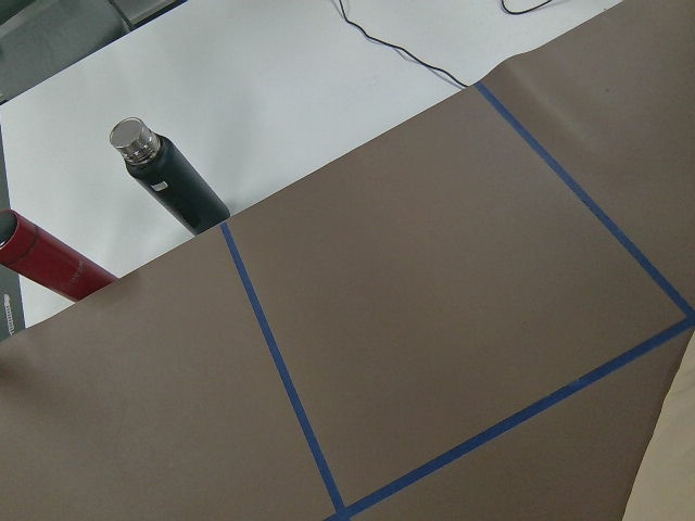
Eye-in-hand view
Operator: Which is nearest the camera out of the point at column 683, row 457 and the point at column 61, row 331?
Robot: The point at column 683, row 457.
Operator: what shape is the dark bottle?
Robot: It's a tall cylinder with a narrower round cap on top.
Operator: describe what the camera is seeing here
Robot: A brown surface marked with blue lines, with a dark bottle and a red bottle near its edge by a white surface with a thin black cable on it.
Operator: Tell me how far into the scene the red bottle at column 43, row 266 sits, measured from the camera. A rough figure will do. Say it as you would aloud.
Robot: Sixty-four centimetres.
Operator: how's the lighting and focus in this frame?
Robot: a bit dim, mostly in focus
